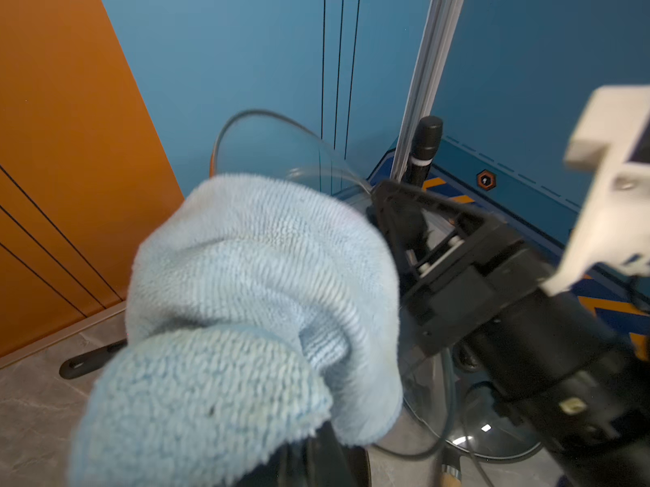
estimated depth of pixel (466, 86) ... 61.3 cm.
pixel (162, 197) vs pixel (14, 102) farther ... Pixel (162, 197).
3D distance between pixel (325, 67) and pixel (466, 86) ... 31.5 cm.
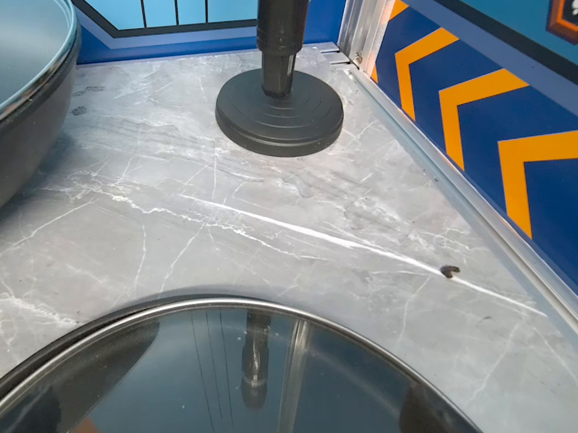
estimated depth of pixel (104, 115) ... 29.3 cm.
pixel (106, 213) vs pixel (394, 32) farther ... Pixel (394, 32).
3D distance between pixel (394, 32) and pixel (106, 213) ... 38.7 cm.
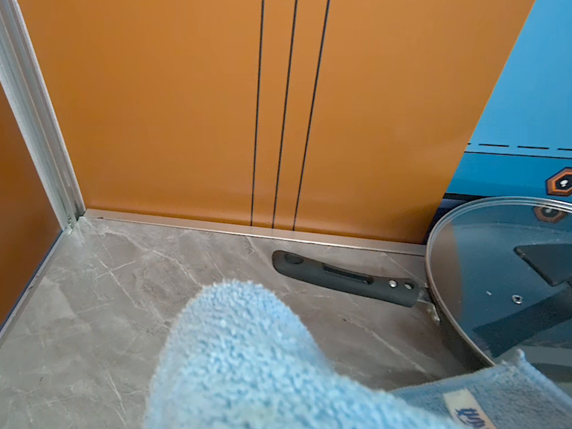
estimated depth of pixel (217, 372) ... 7.8 cm.
pixel (213, 53) vs pixel (64, 139) farther ... Pixel (64, 139).
3D distance between pixel (99, 300) and pixel (138, 135) ... 24.6 cm.
